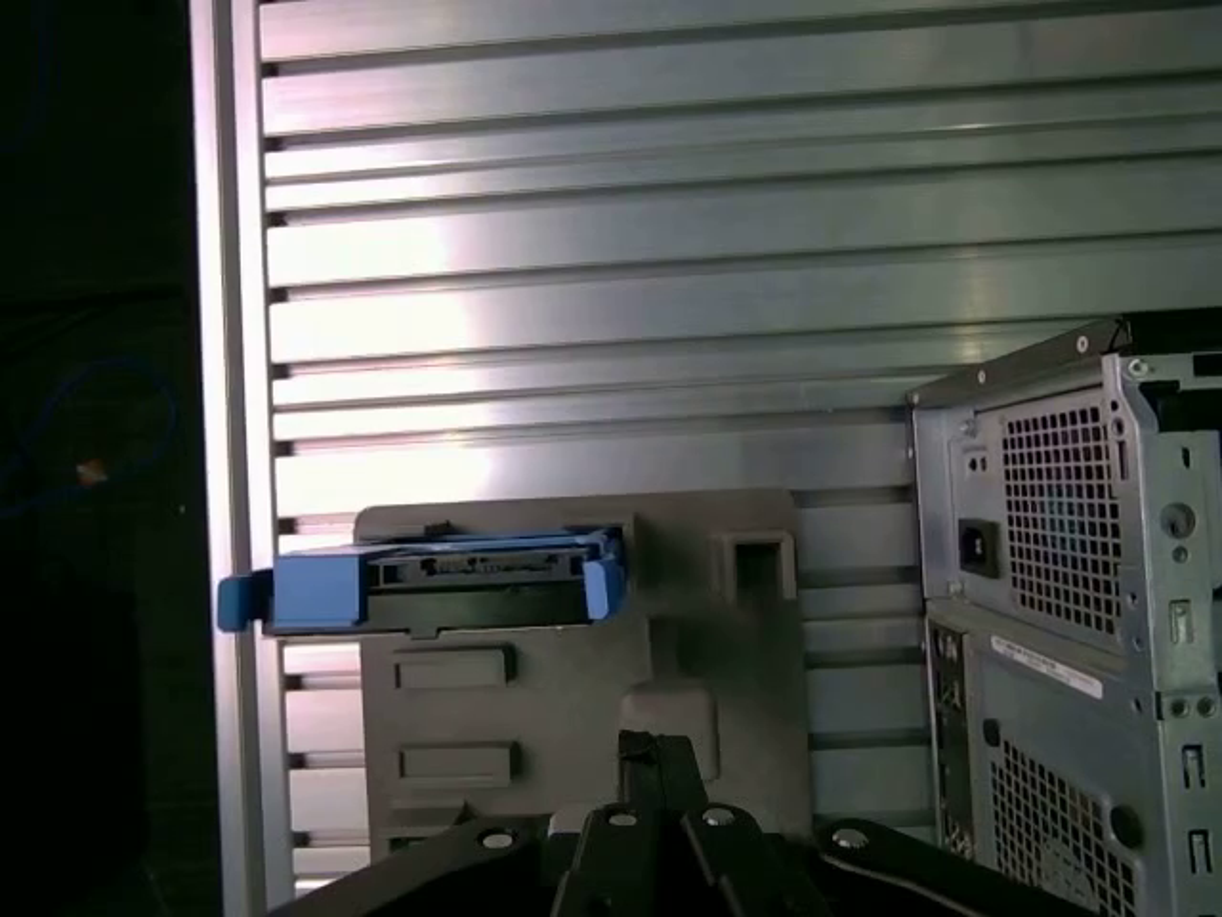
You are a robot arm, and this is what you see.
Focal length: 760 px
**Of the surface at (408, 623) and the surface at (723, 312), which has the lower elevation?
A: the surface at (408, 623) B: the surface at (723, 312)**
B

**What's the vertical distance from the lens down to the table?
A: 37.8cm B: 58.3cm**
A

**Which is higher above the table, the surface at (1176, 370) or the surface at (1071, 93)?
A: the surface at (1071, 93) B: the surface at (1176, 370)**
B

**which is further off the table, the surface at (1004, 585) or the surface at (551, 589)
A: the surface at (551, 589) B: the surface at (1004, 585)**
A

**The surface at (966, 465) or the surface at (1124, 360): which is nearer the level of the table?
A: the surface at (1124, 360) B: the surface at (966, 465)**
B

